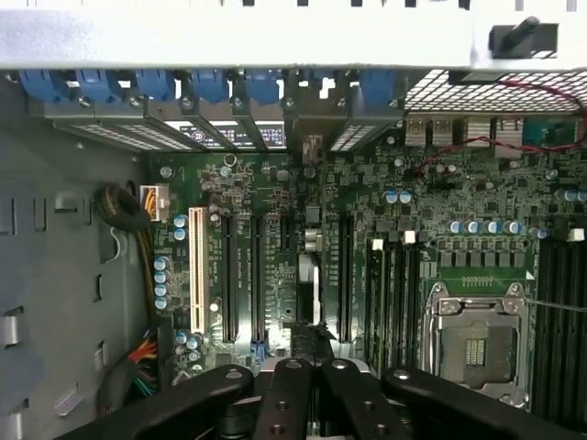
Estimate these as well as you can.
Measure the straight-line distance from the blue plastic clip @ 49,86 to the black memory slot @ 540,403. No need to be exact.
Roughly 350 mm.

